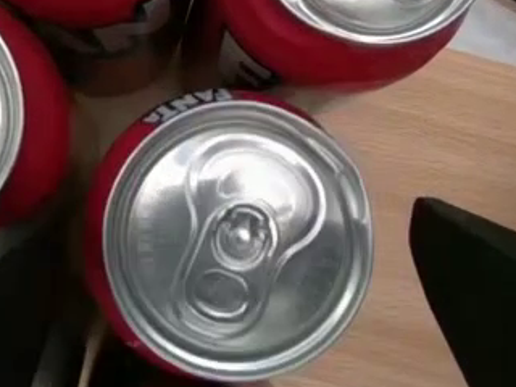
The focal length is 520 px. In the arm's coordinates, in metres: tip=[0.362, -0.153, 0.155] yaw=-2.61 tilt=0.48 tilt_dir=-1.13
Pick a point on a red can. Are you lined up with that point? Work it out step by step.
Red can: at (231, 236)
Where the gripper would land: (239, 235)
Gap right in the picture: about -0.002 m
Gap up in the picture: about 0.000 m
Picture right, in the arm's axes = (cos(yaw), sin(yaw)) = (cos(-2.61), sin(-2.61)) = (-0.862, -0.507)
Picture up, in the arm's axes = (-sin(yaw), cos(yaw)) = (0.507, -0.862)
Move = gap right * picture right + gap up * picture up = -0.002 * (-0.862, -0.507) + 0.000 * (0.507, -0.862) = (0.002, 0.001) m
New position = tip + move = (0.362, -0.153) + (0.002, 0.001) = (0.364, -0.152) m
Length of the move = sqrt(0.002^2 + 0.001^2) = 0.002 m
Lined up (within 0.02 m)? 0.002 < 0.02, so yes
